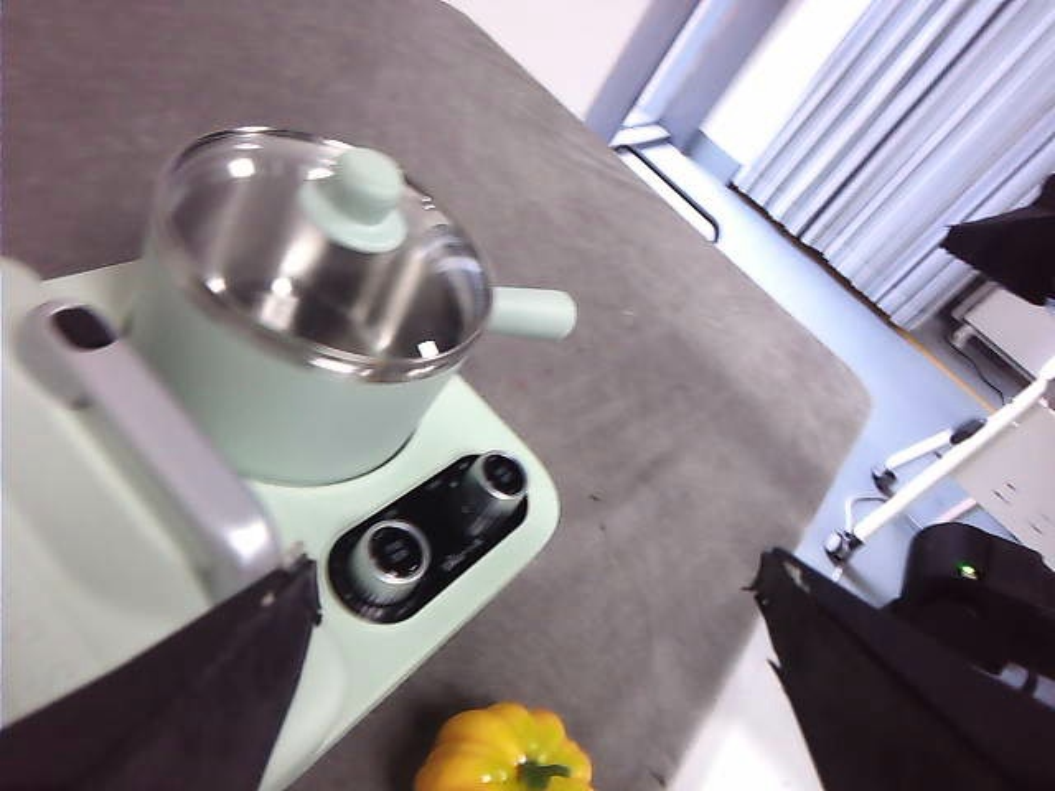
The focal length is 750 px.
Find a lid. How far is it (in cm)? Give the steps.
Pixel: (299, 234)
Endpoints: (155, 203), (491, 301)
Apparent size = √((491 − 155)² + (301 − 203)²) = 350 px
True size ≈ 15.7 cm
Distance = focal length × true size ÷ apparent size = 750 × 15.7 ÷ 350 = 33.6 cm
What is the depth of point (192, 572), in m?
0.28
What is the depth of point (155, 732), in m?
0.08
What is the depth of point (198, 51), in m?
0.66
